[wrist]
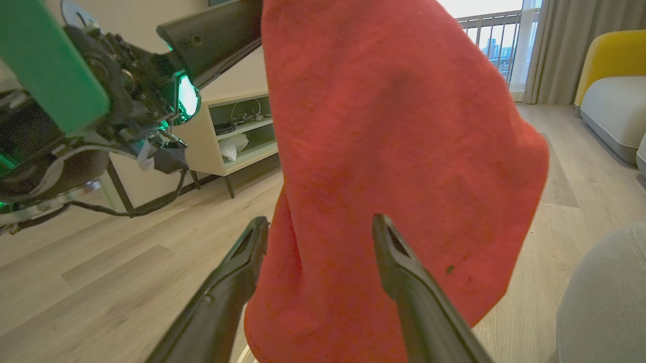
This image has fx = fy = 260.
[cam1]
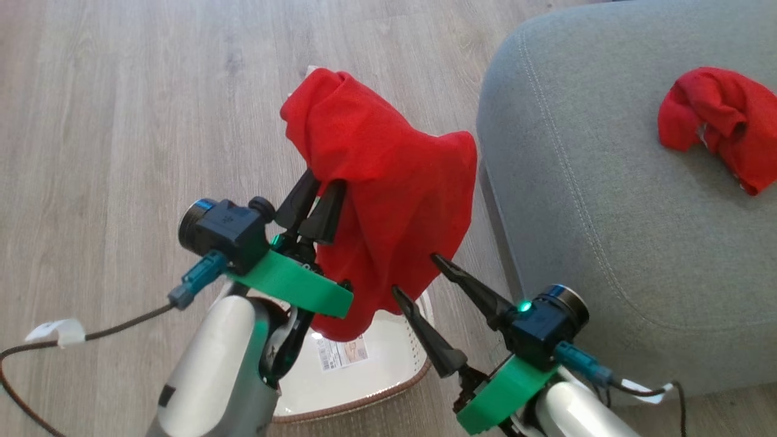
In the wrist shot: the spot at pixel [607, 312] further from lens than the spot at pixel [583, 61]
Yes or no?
No

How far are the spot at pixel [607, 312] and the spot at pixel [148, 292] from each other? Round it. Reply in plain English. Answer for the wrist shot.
Straight-line distance, the spot at pixel [607, 312] to the spot at pixel [148, 292]: 109 cm.

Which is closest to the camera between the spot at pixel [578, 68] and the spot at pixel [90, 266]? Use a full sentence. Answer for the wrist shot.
Comparing the spot at pixel [578, 68] with the spot at pixel [90, 266], the nearer to the camera is the spot at pixel [90, 266].

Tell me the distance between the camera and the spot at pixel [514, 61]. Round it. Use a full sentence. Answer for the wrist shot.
Looking through the camera, the spot at pixel [514, 61] is about 286 cm away.

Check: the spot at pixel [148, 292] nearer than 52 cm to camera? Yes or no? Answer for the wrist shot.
No

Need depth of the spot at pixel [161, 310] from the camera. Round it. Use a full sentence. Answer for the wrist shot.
By my estimate, the spot at pixel [161, 310] is 76 cm from the camera.

